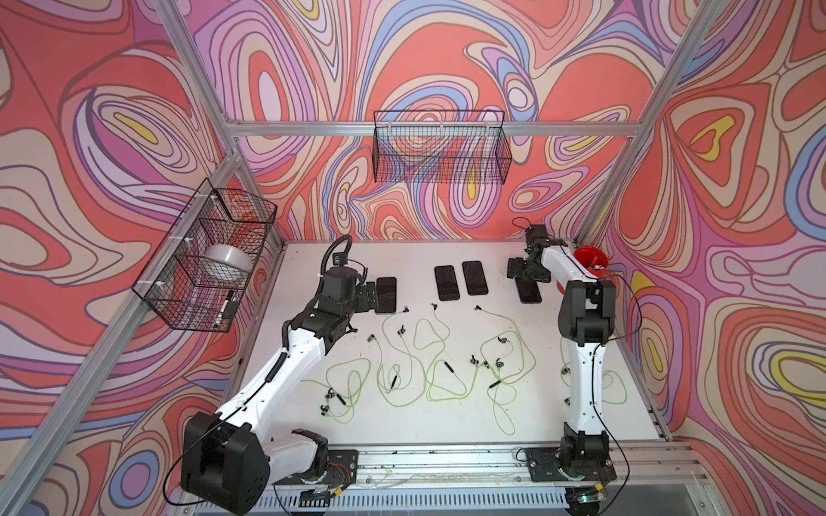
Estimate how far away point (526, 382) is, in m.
0.889
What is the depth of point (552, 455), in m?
0.758
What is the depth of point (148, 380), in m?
0.662
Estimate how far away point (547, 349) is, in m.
0.947
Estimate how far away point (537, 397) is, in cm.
85.9
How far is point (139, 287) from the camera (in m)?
0.625
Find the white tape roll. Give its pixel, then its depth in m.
(225, 260), 0.742 m
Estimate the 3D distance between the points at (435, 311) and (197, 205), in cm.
71.8
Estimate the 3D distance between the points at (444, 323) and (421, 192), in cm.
46.1
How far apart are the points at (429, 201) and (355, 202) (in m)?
0.266
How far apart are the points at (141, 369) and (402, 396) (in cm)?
58.6
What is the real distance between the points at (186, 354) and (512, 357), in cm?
85.8
